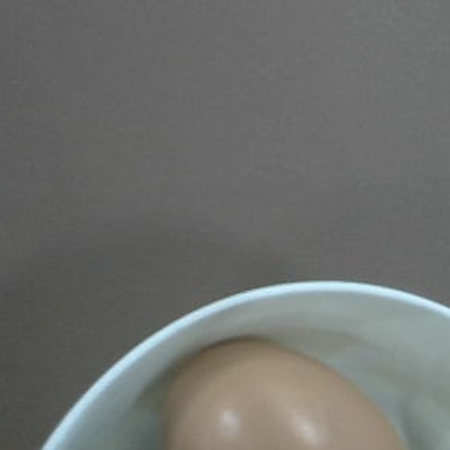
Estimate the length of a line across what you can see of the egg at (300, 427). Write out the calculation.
Physical size ~ 4.7 cm
Edges: (166, 427), (394, 427)
Size in the image = 394 - 166 = 228 px
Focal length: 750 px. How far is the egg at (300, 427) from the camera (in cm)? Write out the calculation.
Distance from the camera = focal length * physical size / size in the image = 750 * 4.7 / 228 = 15.5 cm
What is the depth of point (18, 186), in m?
0.19
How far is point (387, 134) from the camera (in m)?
0.21
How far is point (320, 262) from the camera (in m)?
0.20
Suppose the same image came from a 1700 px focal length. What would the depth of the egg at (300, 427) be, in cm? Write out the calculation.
Distance from the camera = focal length * physical size / size in the image = 1700 * 4.7 / 228 = 35.0 cm
